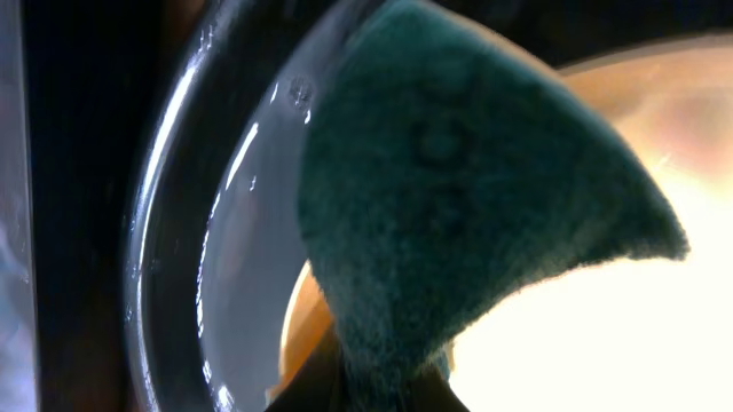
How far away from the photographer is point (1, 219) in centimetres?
12.7

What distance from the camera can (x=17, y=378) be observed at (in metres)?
0.166

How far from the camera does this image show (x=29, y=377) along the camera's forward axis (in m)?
0.164

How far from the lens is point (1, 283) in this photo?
14.2cm

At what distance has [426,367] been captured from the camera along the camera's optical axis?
68 millimetres

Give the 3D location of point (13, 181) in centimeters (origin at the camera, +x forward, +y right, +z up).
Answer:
(12.0, -11.6, 0.8)

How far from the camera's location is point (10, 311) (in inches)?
5.82

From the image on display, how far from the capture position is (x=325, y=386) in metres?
0.061

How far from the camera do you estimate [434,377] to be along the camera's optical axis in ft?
0.210

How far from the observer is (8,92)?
0.109 metres
